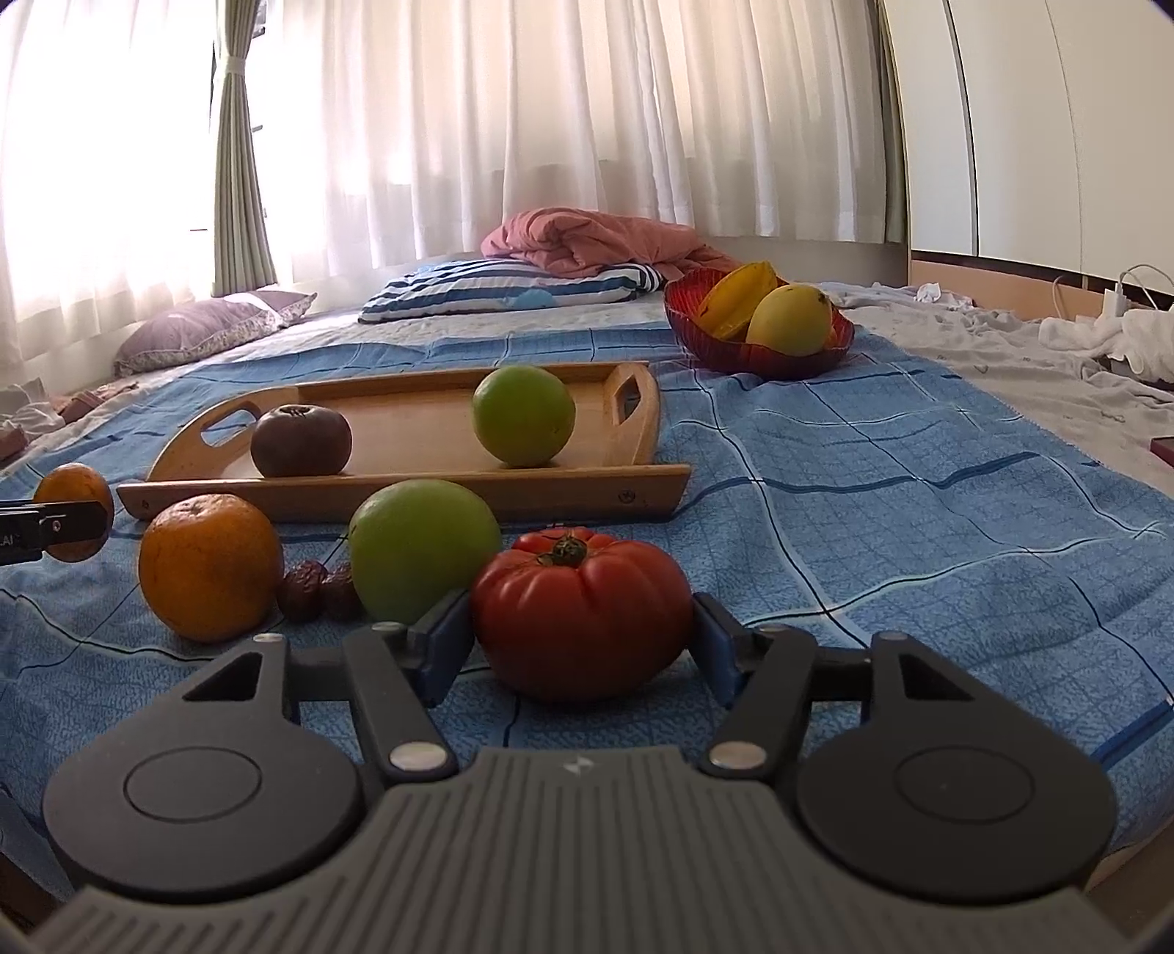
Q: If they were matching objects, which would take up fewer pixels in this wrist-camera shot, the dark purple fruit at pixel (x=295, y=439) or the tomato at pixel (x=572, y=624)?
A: the dark purple fruit
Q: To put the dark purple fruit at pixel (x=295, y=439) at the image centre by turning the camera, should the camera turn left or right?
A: left
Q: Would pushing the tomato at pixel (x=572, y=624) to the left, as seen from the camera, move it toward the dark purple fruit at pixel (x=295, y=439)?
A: yes
